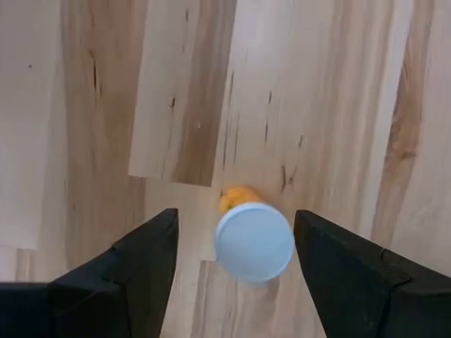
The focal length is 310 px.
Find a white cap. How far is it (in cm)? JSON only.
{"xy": [255, 235], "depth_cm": 10.1}
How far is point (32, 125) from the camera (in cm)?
15.9
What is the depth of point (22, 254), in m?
0.166
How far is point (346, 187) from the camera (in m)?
0.163
